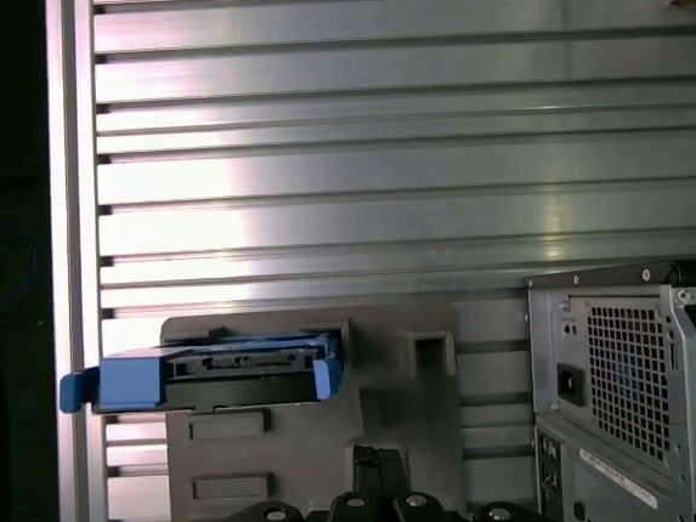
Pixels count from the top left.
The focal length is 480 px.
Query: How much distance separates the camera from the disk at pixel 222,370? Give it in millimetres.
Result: Approx. 207 mm
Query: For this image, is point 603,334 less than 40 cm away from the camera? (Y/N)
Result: Y
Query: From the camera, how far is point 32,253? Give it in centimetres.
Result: Approx. 119.2 cm
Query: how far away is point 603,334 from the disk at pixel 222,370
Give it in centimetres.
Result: Approx. 21.5 cm
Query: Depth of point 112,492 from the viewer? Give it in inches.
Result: Approx. 13.9 in
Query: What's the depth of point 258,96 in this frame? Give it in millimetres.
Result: Approx. 377 mm
